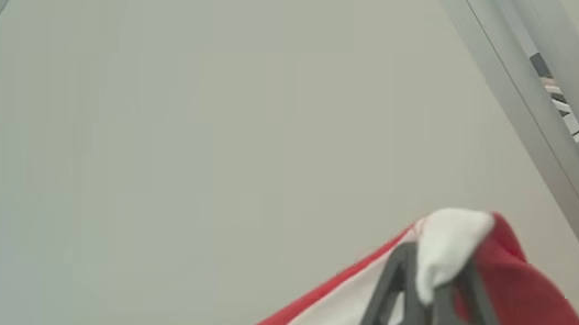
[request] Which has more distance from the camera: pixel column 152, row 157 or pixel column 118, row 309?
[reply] Of pixel column 118, row 309 and pixel column 152, row 157, the camera is farther from pixel column 118, row 309.
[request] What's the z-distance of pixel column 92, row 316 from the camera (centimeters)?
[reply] The distance between the lens and pixel column 92, row 316 is 72.6 centimetres.
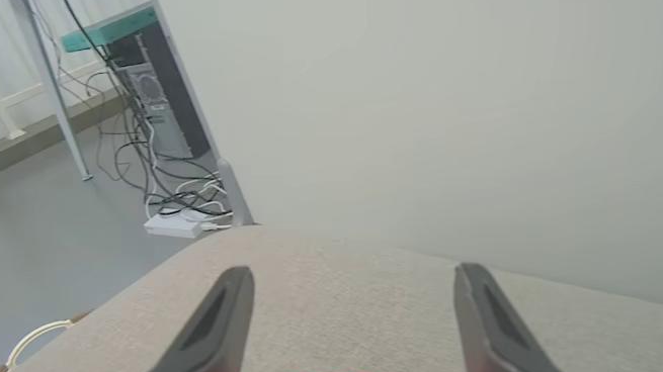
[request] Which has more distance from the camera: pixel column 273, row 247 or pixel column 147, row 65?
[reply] Of pixel column 147, row 65 and pixel column 273, row 247, the camera is farther from pixel column 147, row 65.
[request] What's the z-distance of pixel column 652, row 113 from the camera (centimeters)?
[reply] The distance between the lens and pixel column 652, row 113 is 46.5 centimetres.
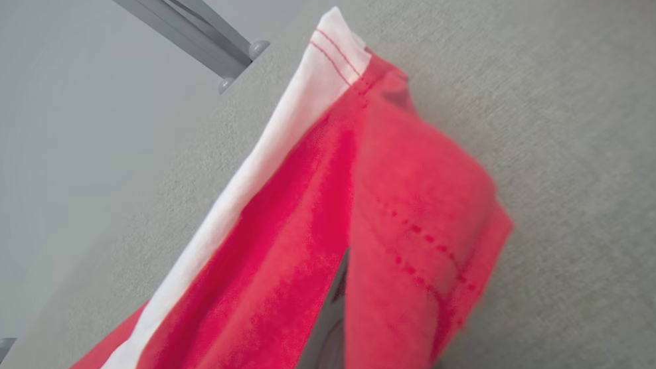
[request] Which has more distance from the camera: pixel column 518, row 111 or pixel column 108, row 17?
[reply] Of pixel column 108, row 17 and pixel column 518, row 111, the camera is farther from pixel column 108, row 17.
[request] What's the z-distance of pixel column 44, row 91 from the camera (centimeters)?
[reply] The distance between the lens and pixel column 44, row 91 is 47.2 centimetres.
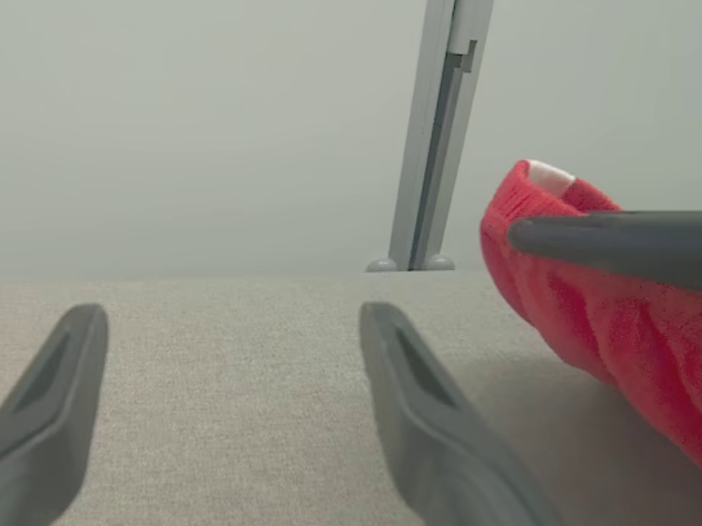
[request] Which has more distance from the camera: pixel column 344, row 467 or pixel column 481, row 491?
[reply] Of pixel column 481, row 491 and pixel column 344, row 467, the camera is farther from pixel column 344, row 467.
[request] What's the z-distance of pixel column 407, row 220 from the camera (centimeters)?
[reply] The distance between the lens and pixel column 407, row 220 is 75.8 centimetres.
